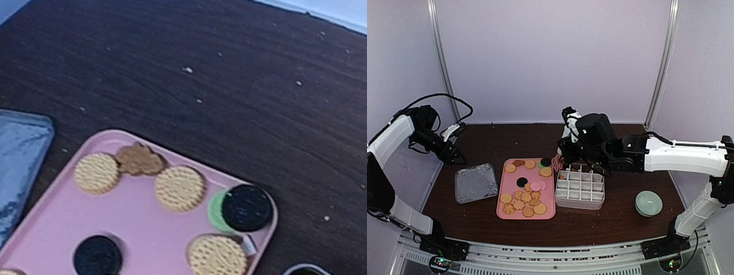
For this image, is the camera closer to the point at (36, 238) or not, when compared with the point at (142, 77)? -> Yes
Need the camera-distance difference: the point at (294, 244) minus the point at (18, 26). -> -10.4 inches
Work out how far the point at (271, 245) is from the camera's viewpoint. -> 14.1 inches
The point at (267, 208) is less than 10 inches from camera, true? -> No
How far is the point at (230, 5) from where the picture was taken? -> 23.0 inches
